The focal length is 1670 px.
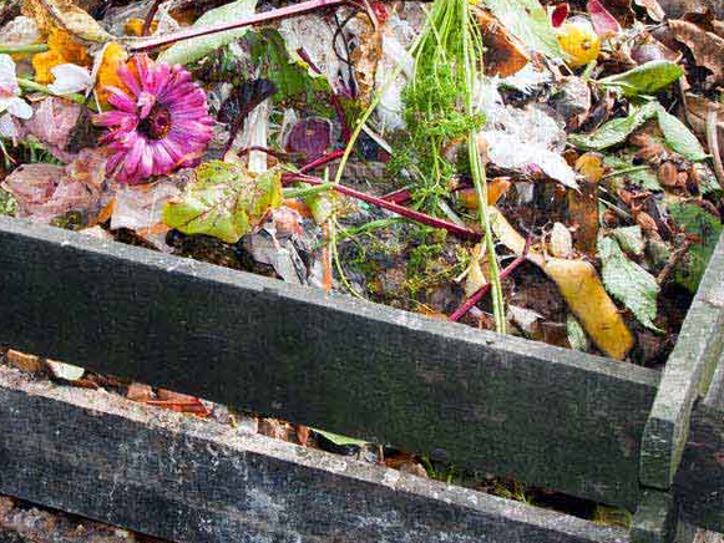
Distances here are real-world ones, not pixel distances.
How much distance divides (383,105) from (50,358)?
24.4 inches

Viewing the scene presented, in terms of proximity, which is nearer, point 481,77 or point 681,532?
point 681,532

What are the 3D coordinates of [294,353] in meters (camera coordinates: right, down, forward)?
(-0.07, 0.08, 1.75)

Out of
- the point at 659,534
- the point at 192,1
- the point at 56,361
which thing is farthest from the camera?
the point at 192,1

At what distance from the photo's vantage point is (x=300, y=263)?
2.12 metres

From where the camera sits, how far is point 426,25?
217cm

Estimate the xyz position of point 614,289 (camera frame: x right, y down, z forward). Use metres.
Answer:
(0.32, 0.02, 2.15)

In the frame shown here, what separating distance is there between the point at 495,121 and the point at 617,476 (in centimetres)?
76

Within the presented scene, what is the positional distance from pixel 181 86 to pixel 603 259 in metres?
0.59

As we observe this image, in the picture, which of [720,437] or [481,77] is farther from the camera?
[481,77]

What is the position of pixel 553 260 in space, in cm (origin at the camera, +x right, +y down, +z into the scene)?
(24, -1, 215)

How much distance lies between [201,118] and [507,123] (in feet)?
1.51

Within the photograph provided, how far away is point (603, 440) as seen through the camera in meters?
1.65

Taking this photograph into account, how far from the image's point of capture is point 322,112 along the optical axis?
226 centimetres

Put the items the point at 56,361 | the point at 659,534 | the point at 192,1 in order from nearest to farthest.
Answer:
the point at 659,534
the point at 56,361
the point at 192,1

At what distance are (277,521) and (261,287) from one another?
1.03 ft

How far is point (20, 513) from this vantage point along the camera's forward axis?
6.62 feet

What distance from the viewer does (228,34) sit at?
2172 millimetres

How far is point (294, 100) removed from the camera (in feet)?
7.42

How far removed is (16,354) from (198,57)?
1.46ft

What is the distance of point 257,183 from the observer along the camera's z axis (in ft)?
6.63

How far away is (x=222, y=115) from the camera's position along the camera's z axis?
2.24 meters

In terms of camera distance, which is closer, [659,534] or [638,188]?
[659,534]
